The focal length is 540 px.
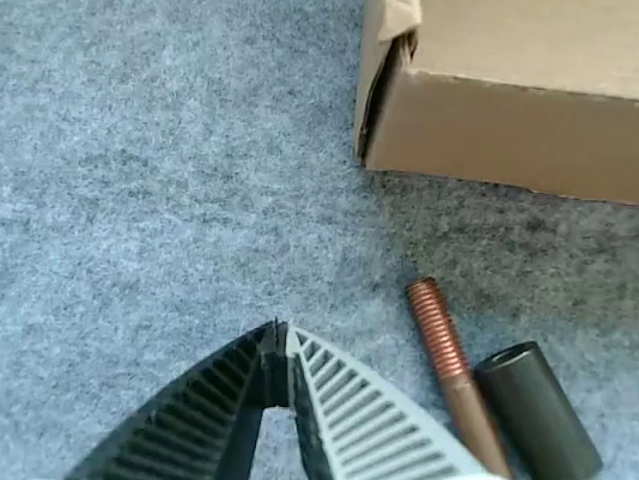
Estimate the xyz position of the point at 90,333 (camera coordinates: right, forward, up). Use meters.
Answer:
(-0.059, 0.137, -0.024)

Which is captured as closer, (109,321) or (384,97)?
(384,97)

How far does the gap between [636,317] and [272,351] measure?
9.8 centimetres

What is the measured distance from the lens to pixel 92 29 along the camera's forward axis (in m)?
0.153

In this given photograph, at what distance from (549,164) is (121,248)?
10.8 centimetres

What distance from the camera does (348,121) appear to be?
5.94 inches

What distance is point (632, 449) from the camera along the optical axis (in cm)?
14.1

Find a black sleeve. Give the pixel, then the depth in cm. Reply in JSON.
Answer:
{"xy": [536, 415], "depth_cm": 12.9}

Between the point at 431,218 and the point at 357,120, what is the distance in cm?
3.4

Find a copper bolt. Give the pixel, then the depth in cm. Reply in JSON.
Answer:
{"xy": [452, 365], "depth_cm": 13.6}

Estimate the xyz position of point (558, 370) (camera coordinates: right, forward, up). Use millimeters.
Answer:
(62, 143, -34)

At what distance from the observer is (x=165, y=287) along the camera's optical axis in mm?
140

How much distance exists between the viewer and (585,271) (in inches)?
5.81

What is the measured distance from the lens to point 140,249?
14.1cm

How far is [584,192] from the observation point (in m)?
0.145

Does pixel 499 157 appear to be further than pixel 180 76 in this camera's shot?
No

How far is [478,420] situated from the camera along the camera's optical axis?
132 millimetres

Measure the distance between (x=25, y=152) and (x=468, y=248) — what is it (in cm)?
12.2
